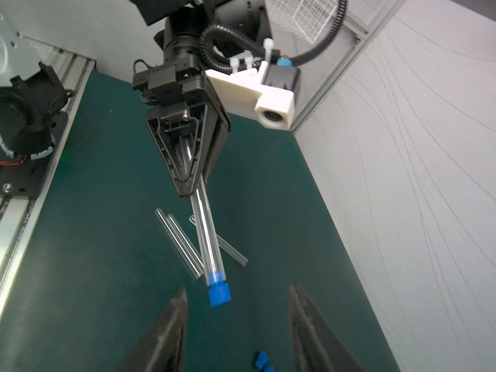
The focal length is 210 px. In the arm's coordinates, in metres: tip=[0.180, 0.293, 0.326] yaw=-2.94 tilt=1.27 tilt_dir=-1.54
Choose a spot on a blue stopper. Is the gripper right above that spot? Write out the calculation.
Blue stopper: pixel (218, 291)
Where the gripper would land: (126, 362)
Error right in the image ≈ 0.022 m
Error up in the image ≈ 0.024 m
Image right, in the arm's axes = (cos(yaw), sin(yaw)) = (cos(-2.94), sin(-2.94)) = (-0.980, -0.200)
Image up, in the arm's axes = (-sin(yaw), cos(yaw)) = (0.200, -0.980)
Move = error right * image right + error up * image up = 0.022 * (-0.980, -0.200) + 0.024 * (0.200, -0.980) = (-0.017, -0.028) m
New position = tip + move = (0.180, 0.293) + (-0.017, -0.028) = (0.163, 0.265) m
Length of the move = sqrt((-0.017)^2 + (-0.028)^2) = 0.033 m
Lined up (within 0.02 m)? 0.033 >= 0.02, so no
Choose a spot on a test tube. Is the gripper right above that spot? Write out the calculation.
Test tube: pixel (205, 228)
Where the gripper would land: (126, 362)
Error right in the image ≈ 0.003 m
Error up in the image ≈ 0.065 m
Image right, in the arm's axes = (cos(yaw), sin(yaw)) = (cos(-2.94), sin(-2.94)) = (-0.980, -0.200)
Image up, in the arm's axes = (-sin(yaw), cos(yaw)) = (0.200, -0.980)
Move = error right * image right + error up * image up = 0.003 * (-0.980, -0.200) + 0.065 * (0.200, -0.980) = (0.010, -0.064) m
New position = tip + move = (0.180, 0.293) + (0.010, -0.064) = (0.190, 0.229) m
Length of the move = sqrt(0.010^2 + (-0.064)^2) = 0.065 m
Lined up (within 0.02 m)? 0.065 >= 0.02, so no
